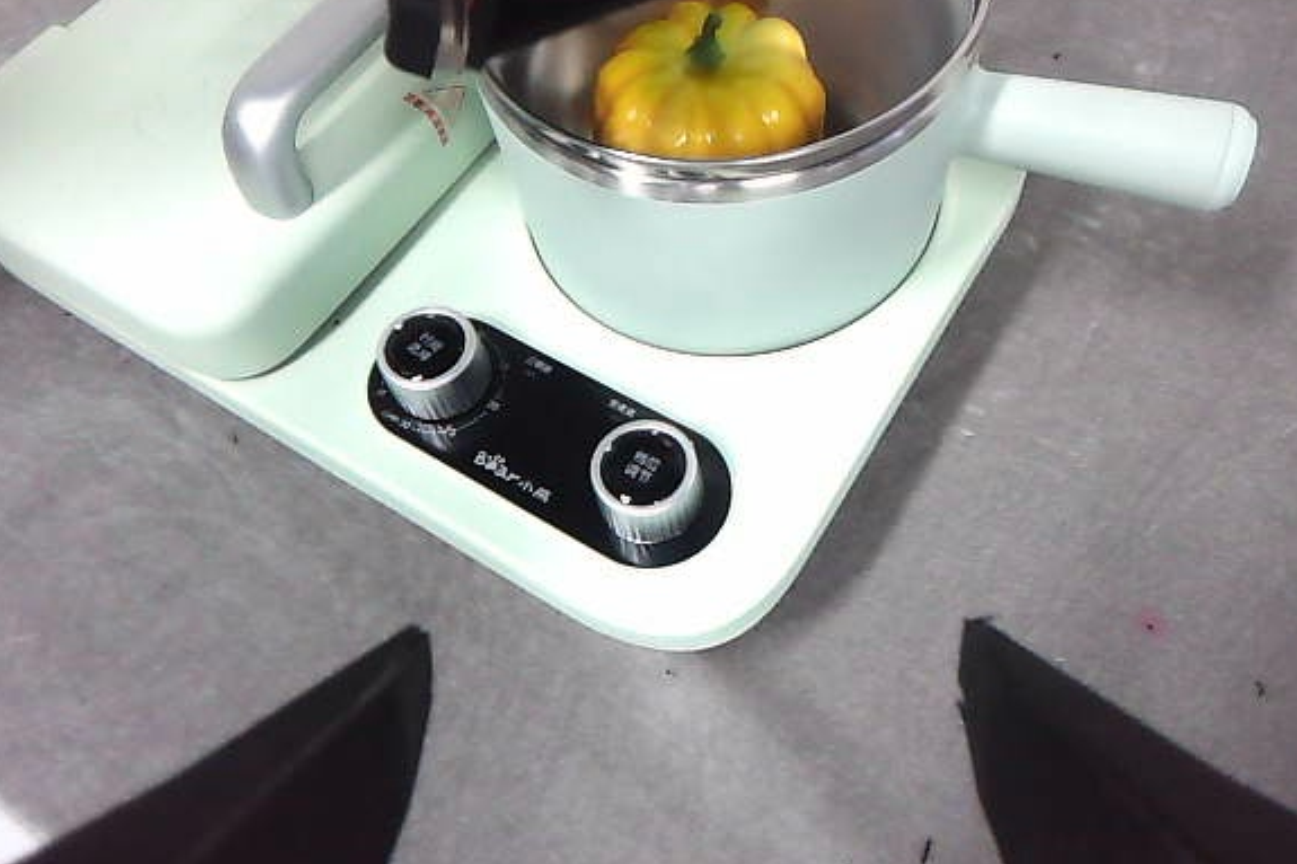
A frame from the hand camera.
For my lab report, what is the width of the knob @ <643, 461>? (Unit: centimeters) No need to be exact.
3cm or so.
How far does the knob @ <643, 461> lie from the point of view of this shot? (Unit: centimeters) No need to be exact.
Depth: 31cm.
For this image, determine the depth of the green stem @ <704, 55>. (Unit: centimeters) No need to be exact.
34cm, roughly.
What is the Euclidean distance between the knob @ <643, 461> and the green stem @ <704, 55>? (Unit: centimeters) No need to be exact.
Roughly 14cm in a straight line.
